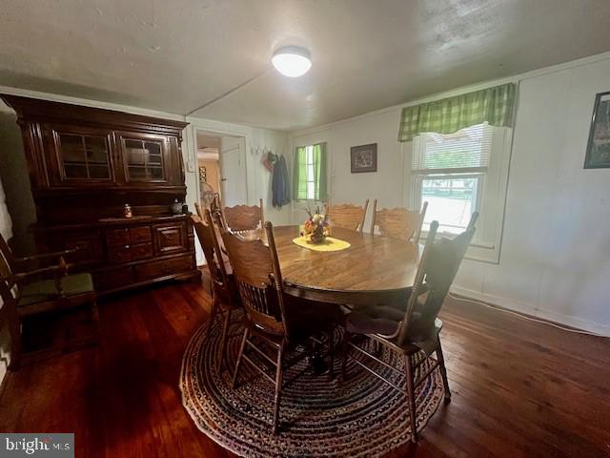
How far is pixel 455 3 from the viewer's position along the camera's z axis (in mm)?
1335

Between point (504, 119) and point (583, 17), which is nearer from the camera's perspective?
point (583, 17)

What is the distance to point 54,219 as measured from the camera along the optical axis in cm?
255

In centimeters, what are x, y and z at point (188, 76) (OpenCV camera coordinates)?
(-99, -129, 221)

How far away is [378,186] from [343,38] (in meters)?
2.04

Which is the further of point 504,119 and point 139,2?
point 504,119

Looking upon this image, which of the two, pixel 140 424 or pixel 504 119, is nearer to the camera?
pixel 140 424

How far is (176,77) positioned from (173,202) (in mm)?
1546

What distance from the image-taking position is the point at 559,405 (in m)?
1.40

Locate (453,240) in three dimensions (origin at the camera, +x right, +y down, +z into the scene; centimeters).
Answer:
(63, 5, 112)

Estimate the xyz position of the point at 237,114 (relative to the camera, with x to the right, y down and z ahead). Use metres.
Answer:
(-0.87, -1.50, 3.41)

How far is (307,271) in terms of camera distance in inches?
53.2

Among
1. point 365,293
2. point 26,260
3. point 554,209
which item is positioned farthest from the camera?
point 554,209

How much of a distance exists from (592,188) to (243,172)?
397cm

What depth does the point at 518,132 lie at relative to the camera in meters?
2.30

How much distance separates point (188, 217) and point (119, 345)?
4.95ft

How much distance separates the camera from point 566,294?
7.20 ft

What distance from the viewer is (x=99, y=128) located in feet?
8.47

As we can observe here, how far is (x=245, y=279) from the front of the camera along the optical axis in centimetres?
128

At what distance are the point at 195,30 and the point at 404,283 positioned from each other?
6.00ft

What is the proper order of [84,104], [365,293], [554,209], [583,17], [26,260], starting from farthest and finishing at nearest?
[84,104] > [554,209] > [26,260] > [583,17] > [365,293]

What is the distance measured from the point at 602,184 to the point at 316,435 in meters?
2.66

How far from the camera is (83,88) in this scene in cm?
242
